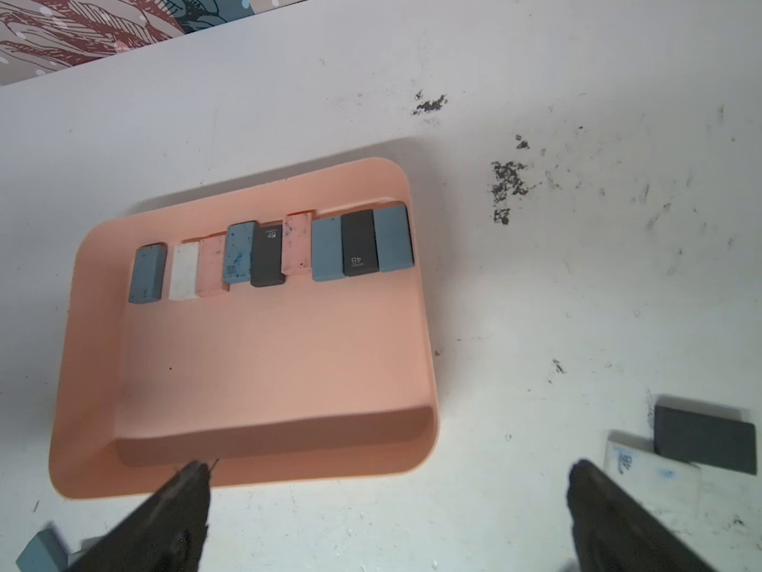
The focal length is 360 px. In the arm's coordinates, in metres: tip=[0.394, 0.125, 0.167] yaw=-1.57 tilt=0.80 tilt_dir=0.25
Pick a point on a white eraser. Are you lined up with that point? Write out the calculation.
White eraser: pixel (652, 471)
Where the gripper would land if it went straight down: (447, 430)
Offset right in the image: about 0.113 m
Offset up in the image: about -0.017 m
Image right, in the arm's axes = (cos(yaw), sin(yaw)) = (cos(-1.57), sin(-1.57)) = (0.001, -1.000)
Image up, in the arm's axes = (-sin(yaw), cos(yaw)) = (1.000, 0.001)
Move = offset right * image right + offset up * image up = 0.113 * (0.001, -1.000) + (-0.017) * (1.000, 0.001) = (-0.017, -0.113) m
New position = tip + move = (0.394, 0.125) + (-0.017, -0.113) = (0.377, 0.012) m
Length of the move = sqrt((-0.017)^2 + (-0.113)^2) = 0.114 m
Lined up (within 0.02 m)? 0.114 >= 0.02, so no
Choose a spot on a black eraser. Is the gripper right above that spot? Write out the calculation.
Black eraser: pixel (703, 438)
Where the gripper would land if it went straight down: (447, 430)
Offset right in the image: about 0.141 m
Offset up in the image: about 0.000 m
Image right, in the arm's axes = (cos(yaw), sin(yaw)) = (cos(-1.57), sin(-1.57)) = (0.001, -1.000)
Image up, in the arm's axes = (-sin(yaw), cos(yaw)) = (1.000, 0.001)
Move = offset right * image right + offset up * image up = 0.141 * (0.001, -1.000) + 0.000 * (1.000, 0.001) = (0.000, -0.141) m
New position = tip + move = (0.394, 0.125) + (0.000, -0.141) = (0.394, -0.016) m
Length of the move = sqrt(0.000^2 + (-0.141)^2) = 0.141 m
Lined up (within 0.02 m)? 0.141 >= 0.02, so no
